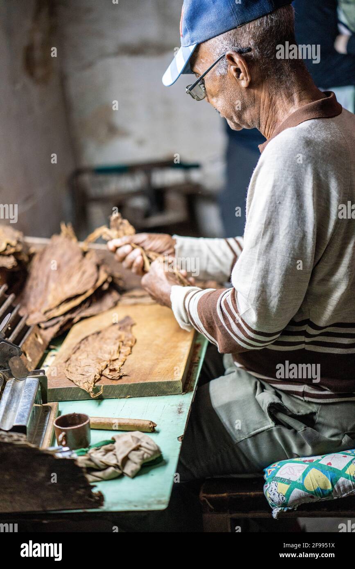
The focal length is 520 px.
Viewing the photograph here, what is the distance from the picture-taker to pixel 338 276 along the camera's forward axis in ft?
4.82

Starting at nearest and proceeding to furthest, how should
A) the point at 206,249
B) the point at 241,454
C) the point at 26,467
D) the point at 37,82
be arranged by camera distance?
the point at 26,467, the point at 241,454, the point at 206,249, the point at 37,82

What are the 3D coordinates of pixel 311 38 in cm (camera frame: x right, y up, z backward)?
(68, 125, -261)

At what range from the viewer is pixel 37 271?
2.40 meters

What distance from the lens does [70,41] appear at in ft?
16.1

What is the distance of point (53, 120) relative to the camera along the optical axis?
4.58m

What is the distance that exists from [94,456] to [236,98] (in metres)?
1.11

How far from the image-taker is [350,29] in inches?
106

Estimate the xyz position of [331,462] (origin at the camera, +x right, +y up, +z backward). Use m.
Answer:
(0.46, -0.53, -1.54)

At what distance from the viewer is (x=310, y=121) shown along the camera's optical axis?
143cm

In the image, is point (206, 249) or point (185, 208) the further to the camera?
point (185, 208)

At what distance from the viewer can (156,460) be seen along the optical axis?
1396 mm

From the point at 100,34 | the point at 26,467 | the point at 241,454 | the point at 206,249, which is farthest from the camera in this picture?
the point at 100,34

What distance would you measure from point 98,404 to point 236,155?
2216 millimetres

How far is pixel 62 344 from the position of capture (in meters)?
2.02

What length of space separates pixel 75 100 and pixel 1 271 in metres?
3.33

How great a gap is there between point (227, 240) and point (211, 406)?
804mm

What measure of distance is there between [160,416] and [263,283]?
1.74ft

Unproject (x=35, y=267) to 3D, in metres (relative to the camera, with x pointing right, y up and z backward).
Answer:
(-0.66, 0.08, -2.42)

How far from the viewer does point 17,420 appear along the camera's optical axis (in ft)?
4.45

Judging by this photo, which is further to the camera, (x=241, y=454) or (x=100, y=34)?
(x=100, y=34)

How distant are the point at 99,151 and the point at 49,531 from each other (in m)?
4.27

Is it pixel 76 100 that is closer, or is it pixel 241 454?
pixel 241 454
